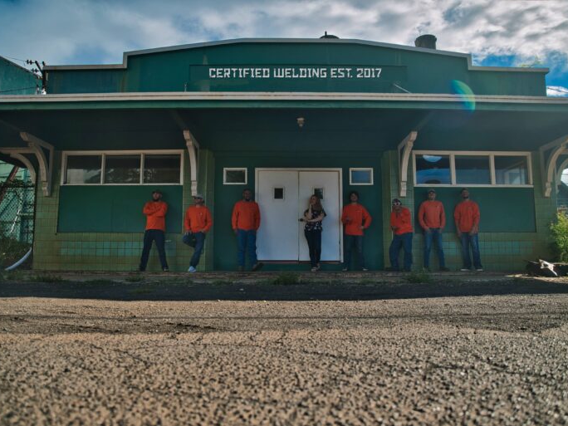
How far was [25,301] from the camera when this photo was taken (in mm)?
4289

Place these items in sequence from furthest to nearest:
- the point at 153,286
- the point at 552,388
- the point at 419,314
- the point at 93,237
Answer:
the point at 93,237 → the point at 153,286 → the point at 419,314 → the point at 552,388

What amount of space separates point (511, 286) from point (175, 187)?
6673 mm

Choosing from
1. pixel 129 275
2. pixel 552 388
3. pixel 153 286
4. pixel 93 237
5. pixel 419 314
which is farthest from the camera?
pixel 93 237

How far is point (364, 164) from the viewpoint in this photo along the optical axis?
9.27 meters

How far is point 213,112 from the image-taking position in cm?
737

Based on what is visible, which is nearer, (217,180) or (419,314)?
(419,314)

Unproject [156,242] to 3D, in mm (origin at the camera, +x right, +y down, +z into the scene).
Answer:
(-2597, 609, 8430)

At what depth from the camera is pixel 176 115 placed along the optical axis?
7268 millimetres

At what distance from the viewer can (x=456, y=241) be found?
8864mm

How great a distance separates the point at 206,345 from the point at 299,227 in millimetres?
6654

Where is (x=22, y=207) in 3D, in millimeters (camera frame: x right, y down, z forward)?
(-9456, -212, 15113)

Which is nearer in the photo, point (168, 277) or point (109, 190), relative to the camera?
point (168, 277)

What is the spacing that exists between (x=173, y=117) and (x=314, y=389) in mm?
6578

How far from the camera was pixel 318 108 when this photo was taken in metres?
6.90

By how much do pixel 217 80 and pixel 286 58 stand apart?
5.42 ft

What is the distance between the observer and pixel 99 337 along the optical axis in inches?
104

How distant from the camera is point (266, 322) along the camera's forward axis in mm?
3164

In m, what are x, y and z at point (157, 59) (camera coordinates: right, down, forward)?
(-2.87, -3.49, 9.37)

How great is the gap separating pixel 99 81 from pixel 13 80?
11423 millimetres

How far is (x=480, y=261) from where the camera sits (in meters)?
8.70

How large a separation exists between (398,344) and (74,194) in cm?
863

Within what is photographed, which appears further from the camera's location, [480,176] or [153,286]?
[480,176]
